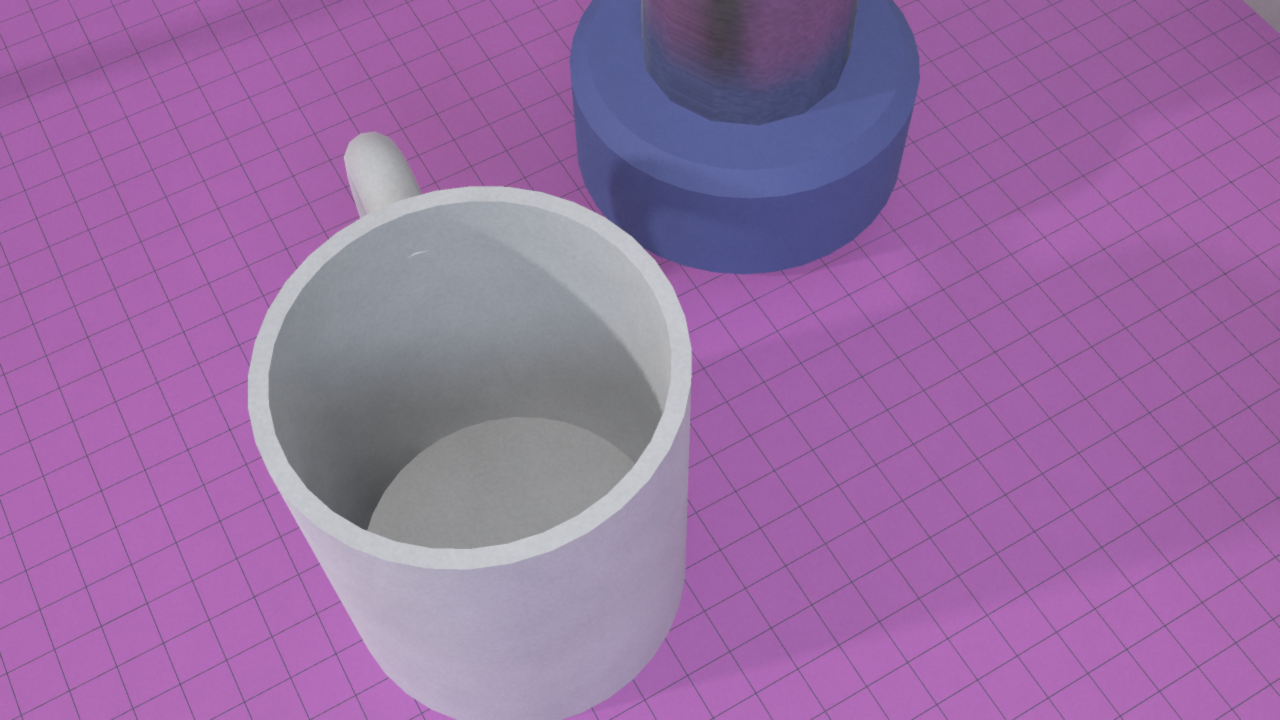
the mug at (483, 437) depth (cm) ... 28.0
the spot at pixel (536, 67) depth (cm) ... 33.6
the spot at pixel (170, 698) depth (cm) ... 25.7
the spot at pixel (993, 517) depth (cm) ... 27.3
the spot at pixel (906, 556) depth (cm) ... 26.9
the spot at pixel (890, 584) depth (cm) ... 26.6
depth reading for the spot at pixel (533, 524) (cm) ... 27.0
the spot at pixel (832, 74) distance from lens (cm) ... 28.0
